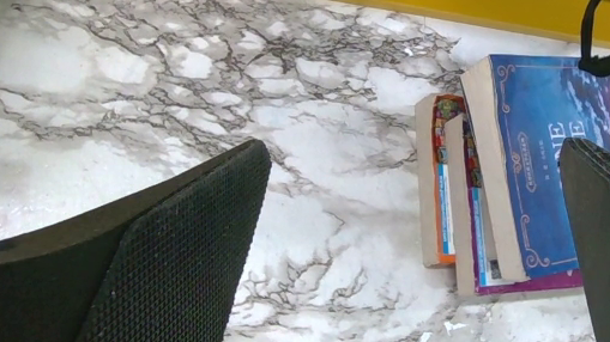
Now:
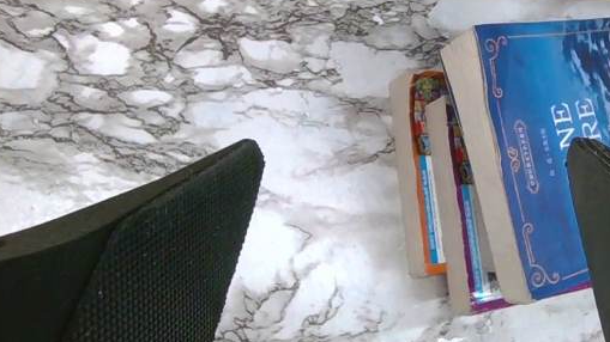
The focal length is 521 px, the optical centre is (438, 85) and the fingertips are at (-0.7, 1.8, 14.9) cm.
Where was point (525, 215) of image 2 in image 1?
[523, 208]
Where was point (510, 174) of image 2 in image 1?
[513, 174]
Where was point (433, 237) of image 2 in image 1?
[445, 232]
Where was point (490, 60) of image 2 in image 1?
[501, 82]
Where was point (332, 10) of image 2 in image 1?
[371, 41]
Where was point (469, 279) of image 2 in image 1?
[474, 265]
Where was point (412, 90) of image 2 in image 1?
[435, 109]
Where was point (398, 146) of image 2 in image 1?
[420, 156]
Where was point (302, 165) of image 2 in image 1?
[340, 164]
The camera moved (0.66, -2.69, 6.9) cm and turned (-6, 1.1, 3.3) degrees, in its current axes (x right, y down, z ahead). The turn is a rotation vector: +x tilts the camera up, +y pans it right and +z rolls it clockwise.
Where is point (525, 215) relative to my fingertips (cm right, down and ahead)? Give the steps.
Match in image 1: (523, 208)
Lens distortion: small
With the camera's turn undone = (523, 208) rotated by (6, -1.1, -3.3) degrees = (517, 147)
Shift in y = 147 - 215 = -68 px
Pixels from centre = 147 - 85 = 62 px
Depth = (focal length · move down - pixels from centre · move ahead) / shift = (521 · (-2.69) - 62 · 6.9) / (-68) = (-1401.49 - 427.8) / (-68) = -1829.29 / (-68) = 26.9 cm
Right of the camera = (x - centre x) · depth / focal length = (525 - 438) · 26.9 / 521 = 4.5 cm
Down from the camera = (y - centre y) · depth / focal length = (215 - 85) · 26.9 / 521 = 6.7 cm
Offset = (right, down, depth) - fingertips = (4.5, 6.7, 26.9) - (-0.7, 1.8, 14.9) = (5.2, 4.9, 12.0) cm
Is that point where the fingertips would close? no
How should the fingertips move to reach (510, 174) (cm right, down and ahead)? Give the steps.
Match in image 1: (513, 174)
Lens distortion: small
With the camera's turn undone = (513, 174) rotated by (6, -1.1, -3.3) degrees = (505, 114)
Shift in y = 114 - 174 = -60 px
Pixels from centre = 114 - 85 = 29 px
Depth = (focal length · move down - pixels from centre · move ahead) / shift = (521 · (-2.69) - 29 · 6.9) / (-60) = (-1401.49 - 200.1) / (-60) = -1601.59 / (-60) = 26.7 cm
Right of the camera = (x - centre x) · depth / focal length = (510 - 438) · 26.7 / 521 = 3.7 cm
Down from the camera = (y - centre y) · depth / focal length = (174 - 85) · 26.7 / 521 = 4.6 cm
Offset = (right, down, depth) - fingertips = (3.7, 4.6, 26.7) - (-0.7, 1.8, 14.9) = (4.4, 2.8, 11.8) cm
Is that point where the fingertips would close? no
